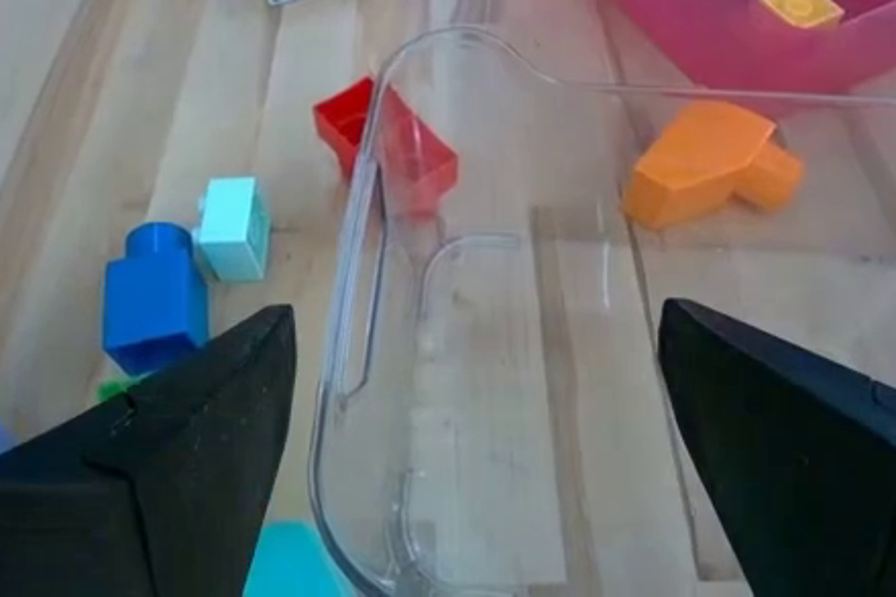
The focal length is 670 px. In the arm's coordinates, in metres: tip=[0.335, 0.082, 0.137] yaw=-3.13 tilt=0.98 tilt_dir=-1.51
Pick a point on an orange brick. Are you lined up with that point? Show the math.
Orange brick: at (709, 159)
Going straight down, the gripper lands at: (492, 532)
Offset right in the image: about 0.101 m
Offset up in the image: about 0.141 m
Image right, in the arm's axes = (cos(yaw), sin(yaw)) = (cos(-3.13), sin(-3.13)) = (-1.000, -0.012)
Image up, in the arm's axes = (-sin(yaw), cos(yaw)) = (0.012, -1.000)
Move = offset right * image right + offset up * image up = 0.101 * (-1.000, -0.012) + 0.141 * (0.012, -1.000) = (-0.099, -0.142) m
New position = tip + move = (0.335, 0.082) + (-0.099, -0.142) = (0.236, -0.060) m
Distance to move = sqrt((-0.099)^2 + (-0.142)^2) = 0.173 m
Lined up (within 0.02 m)? 0.173 >= 0.02, so no
